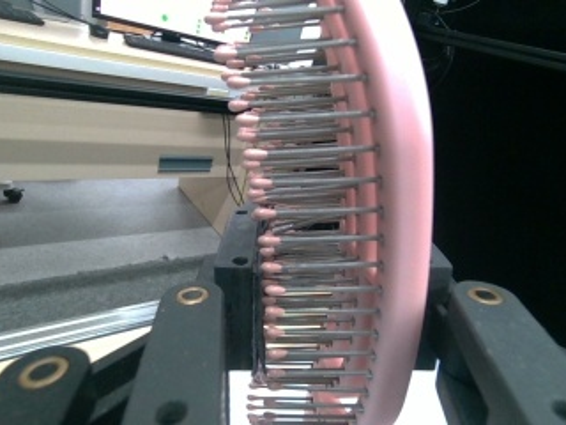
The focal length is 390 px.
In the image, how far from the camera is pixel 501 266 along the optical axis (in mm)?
1145

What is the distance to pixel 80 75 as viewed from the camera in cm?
104.8

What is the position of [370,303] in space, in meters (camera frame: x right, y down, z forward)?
(0.019, 0.019, 0.082)

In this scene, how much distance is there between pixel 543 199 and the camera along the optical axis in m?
1.033

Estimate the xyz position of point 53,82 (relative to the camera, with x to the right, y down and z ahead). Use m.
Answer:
(-0.476, -0.270, 0.782)

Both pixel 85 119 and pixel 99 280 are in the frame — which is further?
pixel 99 280

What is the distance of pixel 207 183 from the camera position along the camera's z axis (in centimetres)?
180.7

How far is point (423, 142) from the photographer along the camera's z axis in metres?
0.071

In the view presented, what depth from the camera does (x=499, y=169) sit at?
1128 millimetres

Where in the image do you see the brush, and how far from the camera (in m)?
[395,220], 0.074 m

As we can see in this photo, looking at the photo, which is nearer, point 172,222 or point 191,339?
point 191,339

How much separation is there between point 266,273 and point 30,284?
1427 millimetres

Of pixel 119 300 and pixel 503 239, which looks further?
pixel 119 300

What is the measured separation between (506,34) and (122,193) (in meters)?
1.673

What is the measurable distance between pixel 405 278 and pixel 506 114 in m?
1.221

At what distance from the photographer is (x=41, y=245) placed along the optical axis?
1.399 metres

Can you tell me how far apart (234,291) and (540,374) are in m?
0.056

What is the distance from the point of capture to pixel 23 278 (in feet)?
4.070
